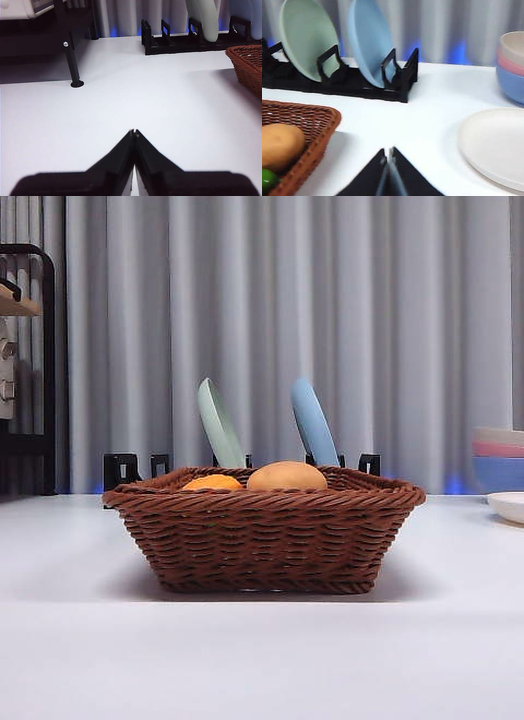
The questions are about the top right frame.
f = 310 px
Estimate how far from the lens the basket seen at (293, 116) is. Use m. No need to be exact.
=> about 0.49 metres
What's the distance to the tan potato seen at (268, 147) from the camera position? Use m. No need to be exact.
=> about 0.39 metres
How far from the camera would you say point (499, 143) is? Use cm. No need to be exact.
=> about 50 centimetres
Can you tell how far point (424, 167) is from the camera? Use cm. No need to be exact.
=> about 46 centimetres
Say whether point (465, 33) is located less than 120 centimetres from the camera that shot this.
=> yes
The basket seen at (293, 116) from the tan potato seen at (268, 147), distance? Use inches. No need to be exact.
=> about 4 inches
